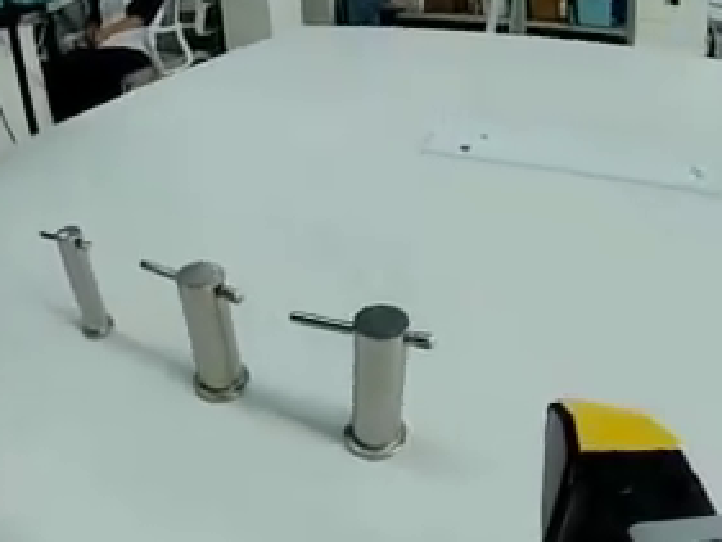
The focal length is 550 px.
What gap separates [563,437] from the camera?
0.451 feet

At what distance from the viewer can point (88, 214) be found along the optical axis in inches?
15.09

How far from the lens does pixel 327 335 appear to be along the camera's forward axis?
0.915ft

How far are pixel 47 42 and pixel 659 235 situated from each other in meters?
2.492

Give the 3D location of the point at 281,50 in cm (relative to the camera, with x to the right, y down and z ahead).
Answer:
(-13.1, -38.3, 88.5)

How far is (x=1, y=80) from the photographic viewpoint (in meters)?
1.661

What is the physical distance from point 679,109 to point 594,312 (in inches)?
17.72

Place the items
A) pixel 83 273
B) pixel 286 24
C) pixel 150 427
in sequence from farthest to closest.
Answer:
1. pixel 286 24
2. pixel 83 273
3. pixel 150 427

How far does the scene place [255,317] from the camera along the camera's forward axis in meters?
0.289

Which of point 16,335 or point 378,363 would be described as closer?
point 378,363

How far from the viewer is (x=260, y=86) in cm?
67.5

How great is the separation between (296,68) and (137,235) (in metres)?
0.484

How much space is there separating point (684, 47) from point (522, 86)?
2279 mm

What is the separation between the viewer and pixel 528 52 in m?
0.823

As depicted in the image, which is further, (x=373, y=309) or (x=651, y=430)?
(x=373, y=309)

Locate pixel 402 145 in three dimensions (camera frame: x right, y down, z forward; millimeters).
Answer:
(39, -113, 491)

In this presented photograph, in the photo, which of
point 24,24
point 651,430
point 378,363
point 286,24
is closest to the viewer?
point 651,430

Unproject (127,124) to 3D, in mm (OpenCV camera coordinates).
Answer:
(-266, -165, 567)

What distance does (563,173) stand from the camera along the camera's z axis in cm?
43.3

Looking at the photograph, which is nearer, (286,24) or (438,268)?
(438,268)

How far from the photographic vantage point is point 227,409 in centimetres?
23.4

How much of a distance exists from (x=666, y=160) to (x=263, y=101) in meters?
0.458

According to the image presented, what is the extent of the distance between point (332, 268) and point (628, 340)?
7.01 inches
